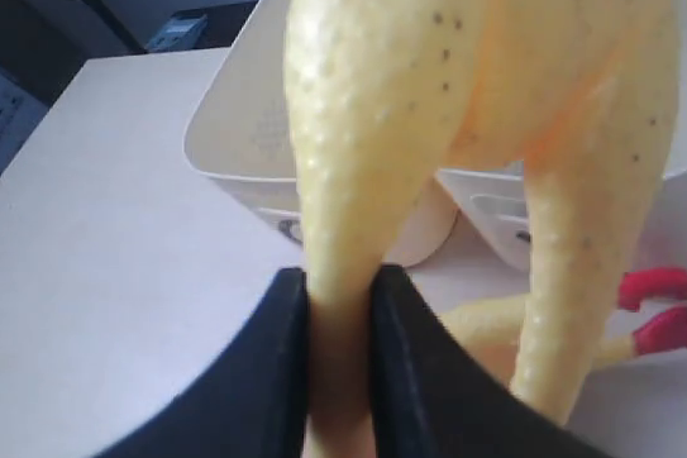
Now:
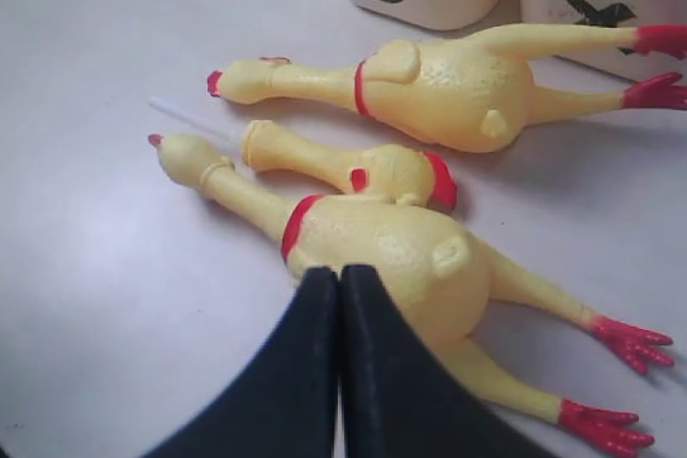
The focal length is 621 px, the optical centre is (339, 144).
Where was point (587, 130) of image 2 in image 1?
[608, 379]
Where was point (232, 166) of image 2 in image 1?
out of view
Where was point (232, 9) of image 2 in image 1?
[187, 291]
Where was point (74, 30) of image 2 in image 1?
[40, 362]
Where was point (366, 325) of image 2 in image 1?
on the gripper
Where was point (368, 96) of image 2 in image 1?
hidden
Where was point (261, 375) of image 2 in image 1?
on the gripper
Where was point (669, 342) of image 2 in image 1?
out of view
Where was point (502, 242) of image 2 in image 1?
out of view
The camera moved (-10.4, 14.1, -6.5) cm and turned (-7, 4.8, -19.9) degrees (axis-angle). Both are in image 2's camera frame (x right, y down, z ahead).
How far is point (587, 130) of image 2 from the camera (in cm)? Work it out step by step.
In image 1: (608, 379)
Lens distortion: small
With the camera's turn undone = (608, 379) rotated by (7, -4.8, 19.9) degrees = (463, 355)
Shift in y = 355 - 130 = 225 px
Pixels from centre = 355 - 144 = 211 px
Depth = (focal length * move down - pixels from centre * move ahead) / shift = (621 * 14.1 - 211 * (-6.5)) / 225 = (8756.1 - (-1371.5)) / 225 = 10127.6 / 225 = 45.0 cm
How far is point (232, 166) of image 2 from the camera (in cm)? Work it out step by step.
In image 1: out of view, so can't triangulate
Depth by eye: about 46.4 cm
